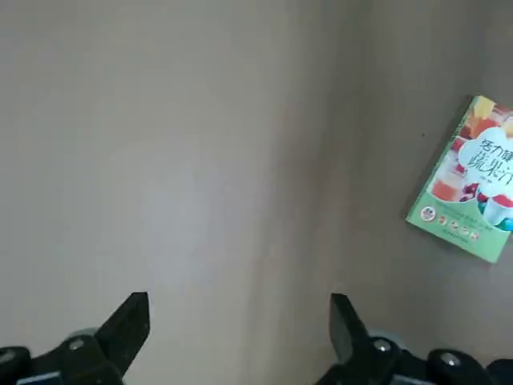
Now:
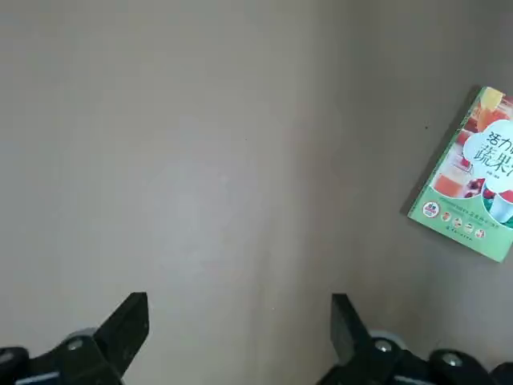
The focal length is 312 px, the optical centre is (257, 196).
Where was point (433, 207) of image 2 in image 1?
[430, 211]
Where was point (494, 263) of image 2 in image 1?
[489, 265]
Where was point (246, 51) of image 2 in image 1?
[249, 60]
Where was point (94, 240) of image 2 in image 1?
[96, 248]
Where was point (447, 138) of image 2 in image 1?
[442, 145]
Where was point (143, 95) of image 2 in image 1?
[147, 102]
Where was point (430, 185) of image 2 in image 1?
[427, 190]
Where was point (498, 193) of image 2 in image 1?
[491, 197]
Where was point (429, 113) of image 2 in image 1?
[425, 121]
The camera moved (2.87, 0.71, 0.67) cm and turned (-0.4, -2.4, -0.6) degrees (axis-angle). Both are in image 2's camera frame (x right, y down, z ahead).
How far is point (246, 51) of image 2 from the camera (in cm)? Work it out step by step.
Match in image 1: (249, 60)
Lens distortion: small
Without the rotation = (249, 60) rotated by (0.4, 2.4, 0.6) degrees = (264, 57)
Disparity in x = 264 - 246 = 18 px
Pixels from centre = 264 - 257 = 7 px
Depth = (focal length * move right - pixels from centre * move ahead) / disparity = (312 * 2.87 - 7 * 0.67) / 18 = (895.44 - 4.69) / 18 = 890.75 / 18 = 49.5 cm
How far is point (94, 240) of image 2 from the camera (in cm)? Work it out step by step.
Match in image 1: (96, 248)
Lens distortion: small
Without the rotation = (96, 248) rotated by (0.4, 2.4, 0.6) degrees = (112, 243)
Disparity in x = 112 - 94 = 18 px
Pixels from centre = 112 - 257 = -145 px
Depth = (focal length * move right - pixels from centre * move ahead) / disparity = (312 * 2.87 - (-145) * 0.67) / 18 = (895.44 - (-97.15)) / 18 = 992.59 / 18 = 55.1 cm
